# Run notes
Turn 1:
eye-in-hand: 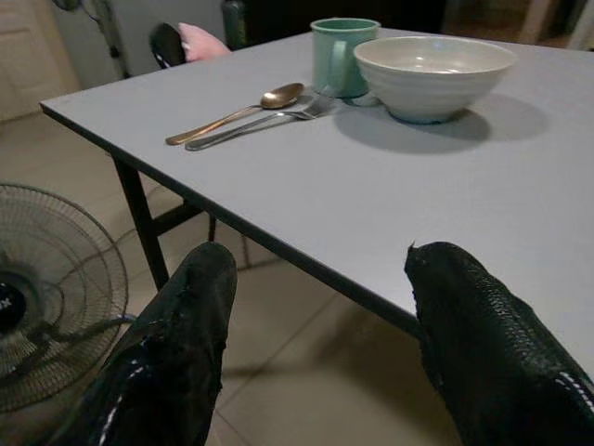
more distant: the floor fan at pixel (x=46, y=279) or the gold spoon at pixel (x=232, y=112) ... The floor fan.
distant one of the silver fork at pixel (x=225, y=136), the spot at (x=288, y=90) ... The spot at (x=288, y=90).
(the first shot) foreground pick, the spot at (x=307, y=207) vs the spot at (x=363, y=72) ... The spot at (x=307, y=207).
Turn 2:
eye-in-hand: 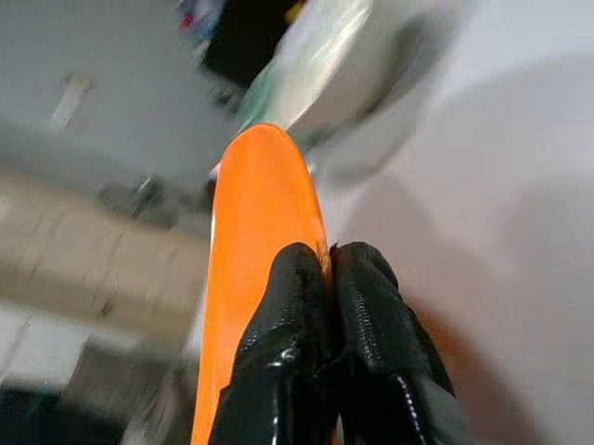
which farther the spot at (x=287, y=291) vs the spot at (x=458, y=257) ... The spot at (x=458, y=257).
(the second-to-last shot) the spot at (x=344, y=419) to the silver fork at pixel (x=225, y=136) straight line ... 68.5 centimeters.
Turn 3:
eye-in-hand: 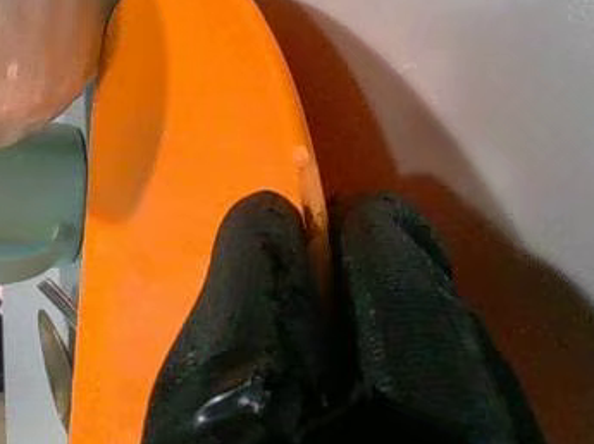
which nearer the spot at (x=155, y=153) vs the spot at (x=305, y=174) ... The spot at (x=305, y=174).
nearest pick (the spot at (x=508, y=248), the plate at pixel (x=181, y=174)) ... The spot at (x=508, y=248).
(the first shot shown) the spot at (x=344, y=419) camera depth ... 79.9 centimeters.
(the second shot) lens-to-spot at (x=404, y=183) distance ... 24.7 centimeters.
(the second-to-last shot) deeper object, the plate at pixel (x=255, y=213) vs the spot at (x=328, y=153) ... The spot at (x=328, y=153).
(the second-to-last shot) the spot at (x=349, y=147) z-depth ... 34.2 centimeters.
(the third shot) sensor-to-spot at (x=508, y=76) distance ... 9.6 centimeters.
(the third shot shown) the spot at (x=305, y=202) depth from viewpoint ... 9.8 centimeters.
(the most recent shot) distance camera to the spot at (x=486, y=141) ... 10.0 centimeters.
